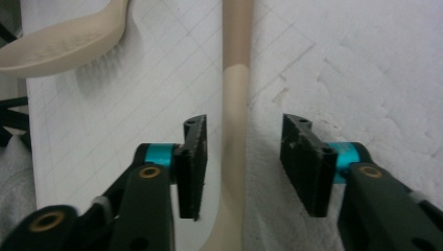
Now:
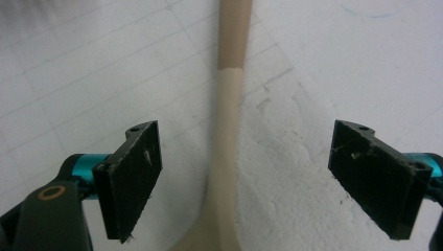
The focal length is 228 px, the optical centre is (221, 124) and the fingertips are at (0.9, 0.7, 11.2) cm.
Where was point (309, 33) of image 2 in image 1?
out of view
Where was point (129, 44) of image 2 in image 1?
[161, 75]
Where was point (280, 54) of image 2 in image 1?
[297, 35]
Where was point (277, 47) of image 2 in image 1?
[292, 28]
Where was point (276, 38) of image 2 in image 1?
[290, 19]
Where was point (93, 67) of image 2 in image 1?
[139, 101]
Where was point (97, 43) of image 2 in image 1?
[142, 82]
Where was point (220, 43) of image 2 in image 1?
[223, 46]
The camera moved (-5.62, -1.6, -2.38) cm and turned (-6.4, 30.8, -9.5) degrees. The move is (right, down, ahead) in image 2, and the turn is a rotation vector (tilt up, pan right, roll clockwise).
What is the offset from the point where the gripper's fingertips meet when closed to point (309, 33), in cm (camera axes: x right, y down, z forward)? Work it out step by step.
Same point in image 1: out of view, so can't triangulate
Depth by eye ≈ 15.5 cm
Right of the camera = (x − centre x) × depth / focal length = (309 − 221) × 15.5 / 228 = 6.0 cm
Down from the camera = (y − centre y) × depth / focal length = (33 − 124) × 15.5 / 228 = -6.2 cm
Offset = (right, down, depth) − fingertips = (6.0, -6.2, 15.5) − (0.9, 0.7, 11.2) = (5.1, -6.9, 4.3) cm
Is that point where the fingertips would close? no
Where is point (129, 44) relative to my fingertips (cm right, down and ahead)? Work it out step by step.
Same point in image 1: (161, 75)
Lens distortion: small
Without the rotation = (161, 75) rotated by (6.4, -30.8, 9.5) degrees = (0, -3)
Disparity in x = 0 − 129 = -129 px
Pixels from centre = 0 − 221 = -221 px
Depth = (focal length × move right − pixels from centre × move ahead) / disparity = (228 × (-5.62) − (-221) × (-2.38)) / (-129) = (-1281.36 − 525.98) / (-129) = -1807.34 / (-129) = 14.0 cm
Right of the camera = (x − centre x) × depth / focal length = (129 − 221) × 14.0 / 228 = -5.6 cm
Down from the camera = (y − centre y) × depth / focal length = (44 − 124) × 14.0 / 228 = -4.9 cm
Offset = (right, down, depth) − fingertips = (-5.6, -4.9, 14.0) − (0.9, 0.7, 11.2) = (-6.5, -5.6, 2.8) cm
Is that point where the fingertips would close? no
